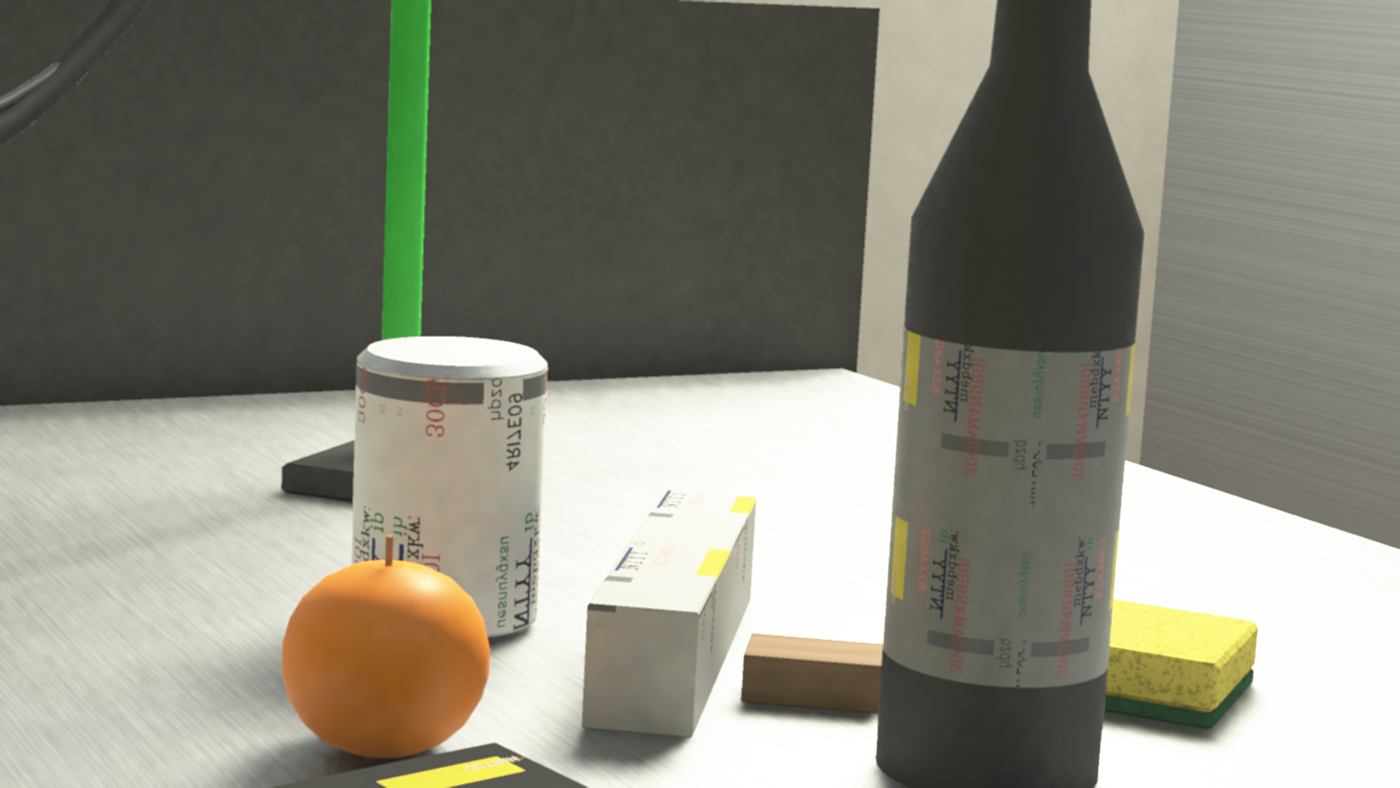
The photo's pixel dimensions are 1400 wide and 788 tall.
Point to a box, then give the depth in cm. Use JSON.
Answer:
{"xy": [669, 615], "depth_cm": 84.7}

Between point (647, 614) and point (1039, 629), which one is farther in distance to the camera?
point (647, 614)

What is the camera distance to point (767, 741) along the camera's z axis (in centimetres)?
85.5

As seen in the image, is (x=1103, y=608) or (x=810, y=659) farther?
(x=810, y=659)

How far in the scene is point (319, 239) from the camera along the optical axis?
1.436m

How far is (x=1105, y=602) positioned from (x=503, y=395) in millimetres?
252

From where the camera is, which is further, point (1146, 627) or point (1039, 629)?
point (1146, 627)

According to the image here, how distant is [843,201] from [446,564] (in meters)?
0.719

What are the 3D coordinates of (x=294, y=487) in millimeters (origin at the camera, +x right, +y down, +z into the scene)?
(-195, 45, 1186)

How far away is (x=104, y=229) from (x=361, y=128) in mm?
161

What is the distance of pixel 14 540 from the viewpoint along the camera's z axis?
3.524 feet

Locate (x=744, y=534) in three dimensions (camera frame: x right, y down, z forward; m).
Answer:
(0.018, 0.056, 0.987)

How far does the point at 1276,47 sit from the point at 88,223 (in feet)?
5.394

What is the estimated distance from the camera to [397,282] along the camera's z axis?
1.205m

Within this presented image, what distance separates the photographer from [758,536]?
1152mm

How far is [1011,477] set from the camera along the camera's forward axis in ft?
2.570

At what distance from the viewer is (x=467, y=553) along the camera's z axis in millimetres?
939

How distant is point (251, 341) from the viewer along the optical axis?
1.427 m
